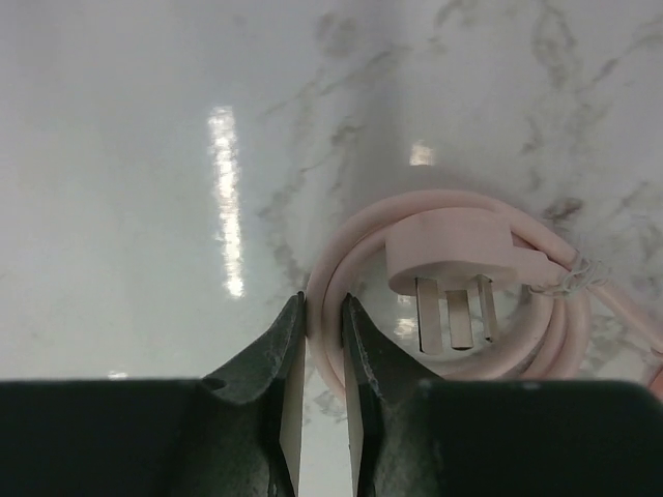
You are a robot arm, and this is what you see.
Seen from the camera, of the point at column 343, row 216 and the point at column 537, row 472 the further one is the point at column 343, row 216.
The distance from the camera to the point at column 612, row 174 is 13.4 cm.
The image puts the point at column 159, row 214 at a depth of 15.0 cm.
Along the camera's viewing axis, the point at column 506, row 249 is 12.7 cm out.
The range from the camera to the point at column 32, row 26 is 13.0 cm.
